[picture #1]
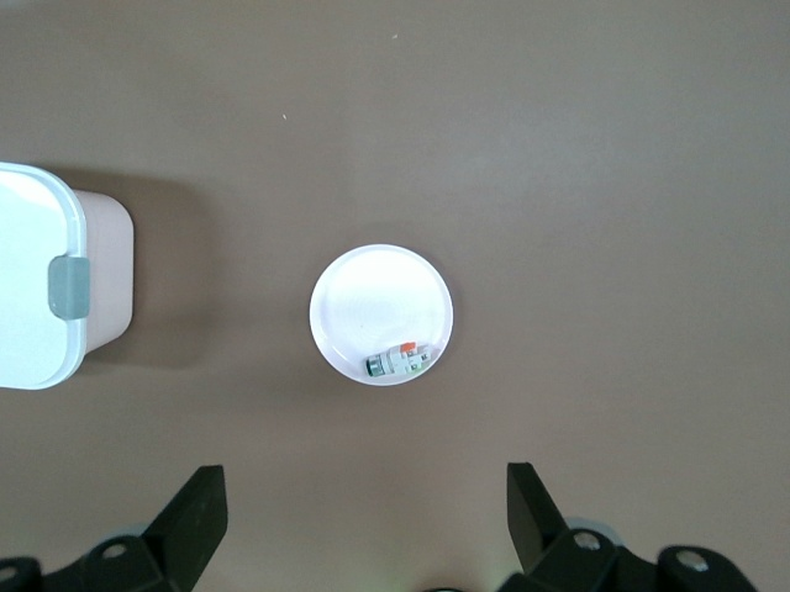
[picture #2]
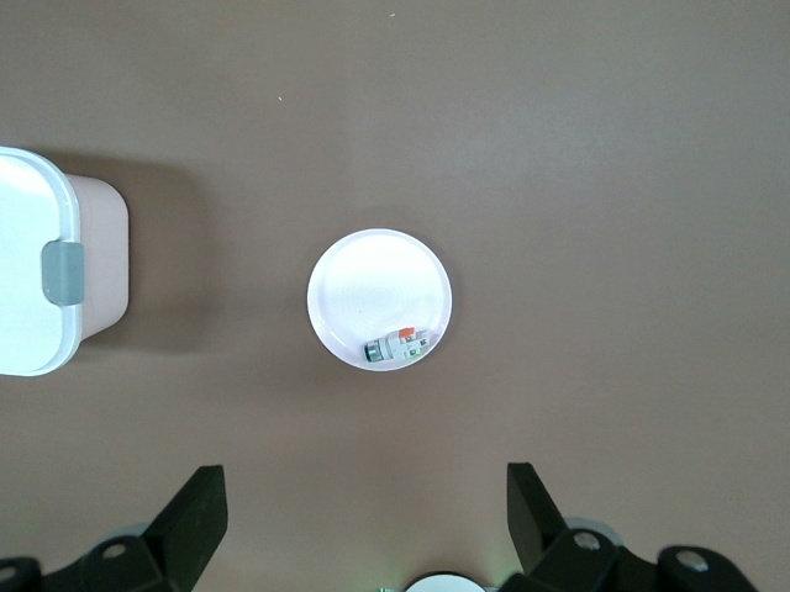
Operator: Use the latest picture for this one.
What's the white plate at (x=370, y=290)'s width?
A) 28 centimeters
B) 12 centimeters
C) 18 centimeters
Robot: C
